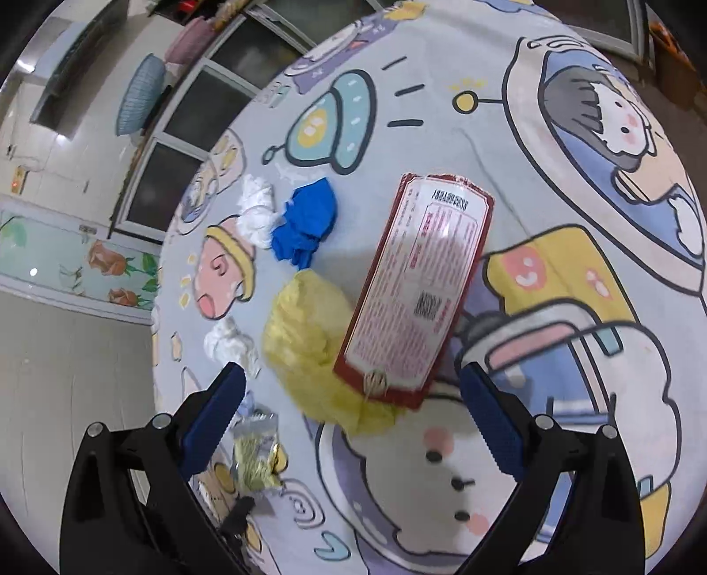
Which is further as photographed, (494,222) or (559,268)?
(494,222)

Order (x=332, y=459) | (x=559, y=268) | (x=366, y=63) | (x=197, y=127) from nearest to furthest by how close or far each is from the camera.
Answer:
(x=559, y=268), (x=332, y=459), (x=366, y=63), (x=197, y=127)

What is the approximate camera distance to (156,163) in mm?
996

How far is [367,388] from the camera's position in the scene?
13.3cm

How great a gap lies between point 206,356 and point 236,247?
6.00 inches

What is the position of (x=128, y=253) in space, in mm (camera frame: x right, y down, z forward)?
(-1689, -254, 1502)

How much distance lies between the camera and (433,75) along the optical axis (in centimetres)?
18.6

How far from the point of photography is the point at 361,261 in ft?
0.646

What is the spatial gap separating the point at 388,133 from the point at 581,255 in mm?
177

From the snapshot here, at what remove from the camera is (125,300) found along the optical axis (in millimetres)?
1593

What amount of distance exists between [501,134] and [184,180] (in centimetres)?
150.3

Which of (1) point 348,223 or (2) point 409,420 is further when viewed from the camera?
(1) point 348,223

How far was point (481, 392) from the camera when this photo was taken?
0.293ft

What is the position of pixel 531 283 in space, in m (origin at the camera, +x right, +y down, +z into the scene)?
(0.097, -0.002, 0.125)

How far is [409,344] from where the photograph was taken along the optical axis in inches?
5.01

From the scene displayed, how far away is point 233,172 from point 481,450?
17.87 inches

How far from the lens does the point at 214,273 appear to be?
0.334 meters

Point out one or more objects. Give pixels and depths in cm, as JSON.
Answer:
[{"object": "crumpled yellow bag", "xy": [305, 336], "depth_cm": 17.3}]
